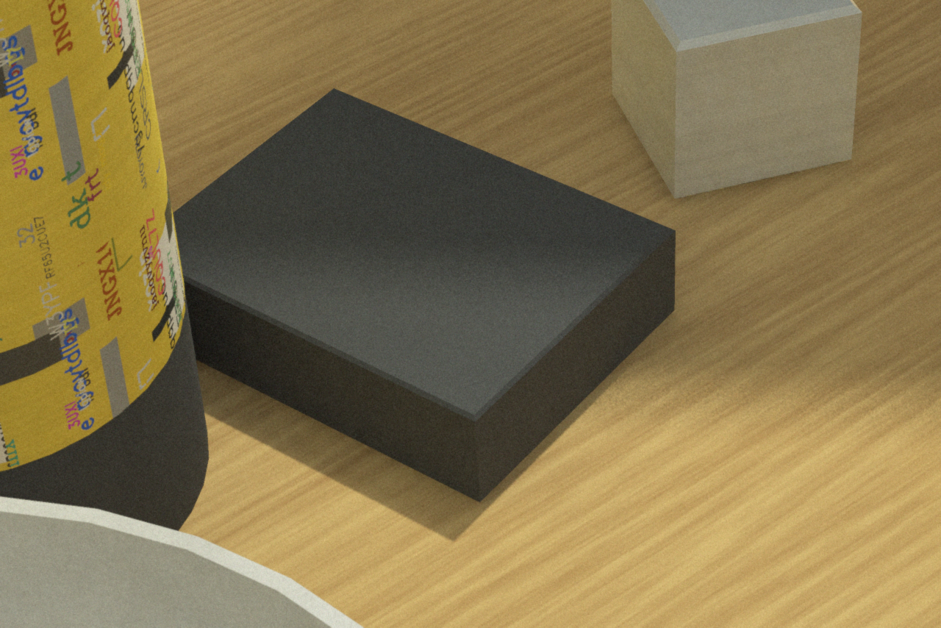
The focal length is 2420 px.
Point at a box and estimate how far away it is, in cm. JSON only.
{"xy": [416, 288], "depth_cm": 49.3}
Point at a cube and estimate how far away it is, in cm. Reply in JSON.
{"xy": [736, 86], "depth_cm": 53.1}
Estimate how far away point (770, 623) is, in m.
0.451
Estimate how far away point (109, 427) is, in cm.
44.4
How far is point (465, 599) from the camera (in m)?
0.459
